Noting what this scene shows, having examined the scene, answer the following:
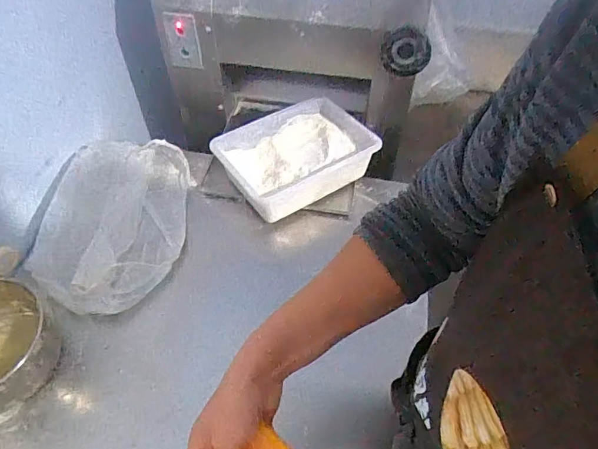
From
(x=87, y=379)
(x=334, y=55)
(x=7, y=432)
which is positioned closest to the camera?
(x=7, y=432)

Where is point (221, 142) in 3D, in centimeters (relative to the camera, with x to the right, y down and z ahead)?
(-17.3, -18.3, 99.0)

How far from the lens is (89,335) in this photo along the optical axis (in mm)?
786

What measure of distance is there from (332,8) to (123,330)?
0.752 metres

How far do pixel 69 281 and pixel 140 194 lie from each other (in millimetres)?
249

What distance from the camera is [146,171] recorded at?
3.280 feet

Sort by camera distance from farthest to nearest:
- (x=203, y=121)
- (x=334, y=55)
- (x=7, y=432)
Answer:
(x=203, y=121), (x=334, y=55), (x=7, y=432)

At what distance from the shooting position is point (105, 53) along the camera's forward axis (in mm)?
978

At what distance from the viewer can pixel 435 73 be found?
1.243 m

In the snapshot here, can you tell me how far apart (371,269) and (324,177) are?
0.489m

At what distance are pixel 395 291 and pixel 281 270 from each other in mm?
503

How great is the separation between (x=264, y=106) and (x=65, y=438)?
0.883 meters

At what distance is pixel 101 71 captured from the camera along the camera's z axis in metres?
1.012

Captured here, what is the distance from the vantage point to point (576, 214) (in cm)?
24.8

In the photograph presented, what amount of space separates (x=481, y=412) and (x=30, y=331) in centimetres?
80.7

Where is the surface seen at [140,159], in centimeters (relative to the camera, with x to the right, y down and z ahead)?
(-35.6, -14.6, 99.6)

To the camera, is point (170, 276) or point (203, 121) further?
point (203, 121)

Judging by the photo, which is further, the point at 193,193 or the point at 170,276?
the point at 193,193

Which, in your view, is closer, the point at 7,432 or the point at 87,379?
the point at 7,432

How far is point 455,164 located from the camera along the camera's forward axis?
401mm

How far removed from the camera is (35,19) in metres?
0.860

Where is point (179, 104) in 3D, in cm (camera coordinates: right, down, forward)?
(-30.4, -30.6, 113.4)

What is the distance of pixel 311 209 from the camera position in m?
0.985
